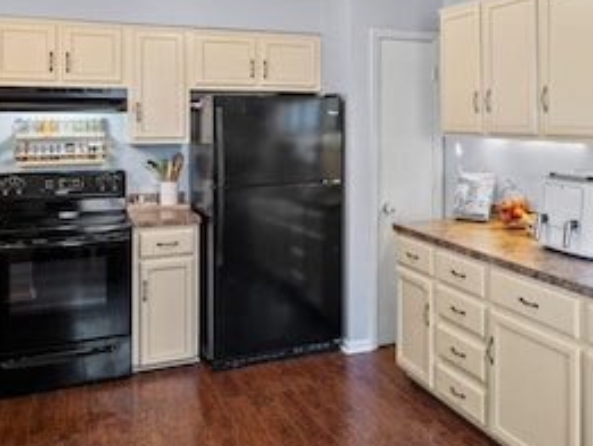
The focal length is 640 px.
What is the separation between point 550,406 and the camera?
8.55ft

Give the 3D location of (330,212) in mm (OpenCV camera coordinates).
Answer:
(247, -84, 4306)

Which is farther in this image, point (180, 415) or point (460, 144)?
point (460, 144)

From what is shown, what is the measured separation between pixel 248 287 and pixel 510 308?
1836 mm

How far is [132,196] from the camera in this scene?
462 cm

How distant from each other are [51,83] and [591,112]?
3186mm

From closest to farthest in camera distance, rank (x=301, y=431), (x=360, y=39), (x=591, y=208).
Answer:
(x=591, y=208), (x=301, y=431), (x=360, y=39)

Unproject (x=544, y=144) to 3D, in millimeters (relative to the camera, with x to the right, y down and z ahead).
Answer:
(1452, -456, 3556)

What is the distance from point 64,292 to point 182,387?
867 millimetres

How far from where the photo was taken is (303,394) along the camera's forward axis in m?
3.81

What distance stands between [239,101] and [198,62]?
58cm

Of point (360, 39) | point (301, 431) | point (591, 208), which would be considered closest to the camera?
point (591, 208)

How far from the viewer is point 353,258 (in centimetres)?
438

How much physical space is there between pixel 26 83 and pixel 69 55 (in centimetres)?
29

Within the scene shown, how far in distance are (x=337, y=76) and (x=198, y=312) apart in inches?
71.1

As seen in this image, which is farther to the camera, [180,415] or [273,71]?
[273,71]

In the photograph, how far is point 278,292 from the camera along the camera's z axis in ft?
14.0

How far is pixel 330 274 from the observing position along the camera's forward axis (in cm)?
437

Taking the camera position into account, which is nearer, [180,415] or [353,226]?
[180,415]

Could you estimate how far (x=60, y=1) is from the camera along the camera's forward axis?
418 centimetres

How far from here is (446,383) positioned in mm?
3381

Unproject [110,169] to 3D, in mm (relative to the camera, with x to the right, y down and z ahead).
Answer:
(-1210, -387, 4516)

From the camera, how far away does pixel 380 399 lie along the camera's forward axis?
3679 mm
